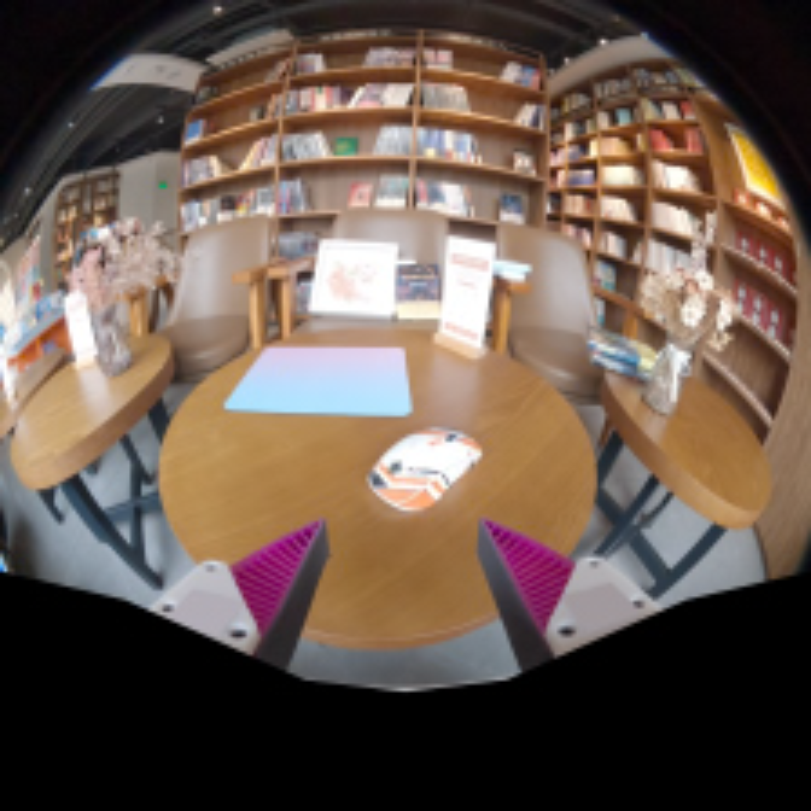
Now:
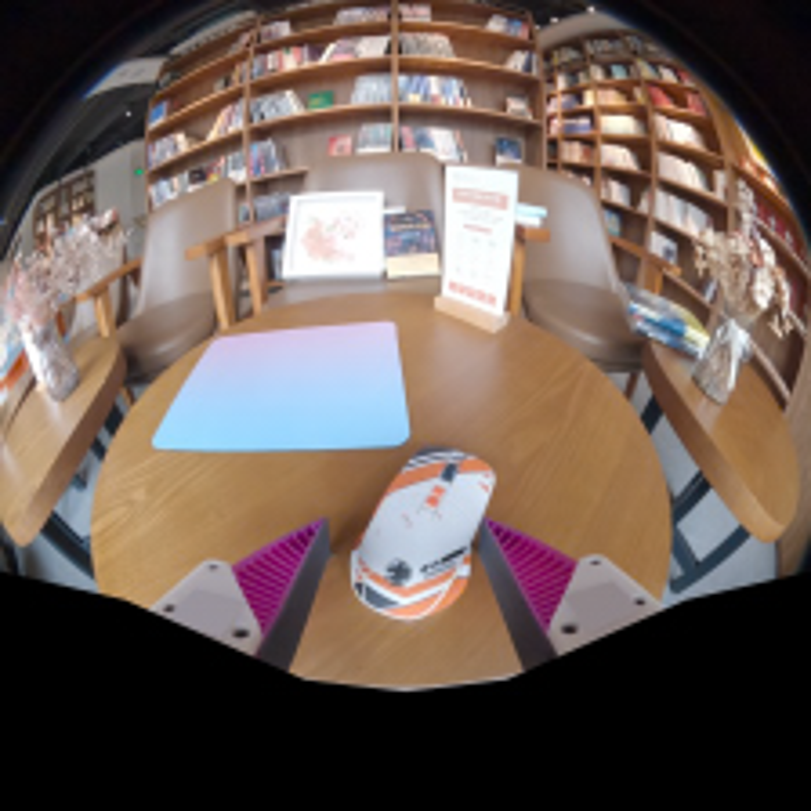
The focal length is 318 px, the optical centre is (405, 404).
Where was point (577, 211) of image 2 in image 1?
[564, 266]
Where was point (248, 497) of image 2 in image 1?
[304, 437]
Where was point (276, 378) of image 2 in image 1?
[321, 375]
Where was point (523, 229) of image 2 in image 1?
[508, 283]
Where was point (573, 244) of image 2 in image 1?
[559, 296]
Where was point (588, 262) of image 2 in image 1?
[571, 312]
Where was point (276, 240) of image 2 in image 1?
[296, 277]
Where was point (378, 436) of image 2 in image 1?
[391, 410]
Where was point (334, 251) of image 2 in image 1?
[354, 293]
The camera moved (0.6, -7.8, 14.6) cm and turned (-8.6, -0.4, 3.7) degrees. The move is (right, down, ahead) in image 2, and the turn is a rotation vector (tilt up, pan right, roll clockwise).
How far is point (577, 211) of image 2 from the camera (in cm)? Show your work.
Same point in image 1: (564, 266)
Lens distortion: too large to triangulate
Depth ~ 83.2 cm
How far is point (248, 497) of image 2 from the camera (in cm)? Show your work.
Same point in image 1: (304, 437)
Lens distortion: too large to triangulate
Depth ~ 21.3 cm
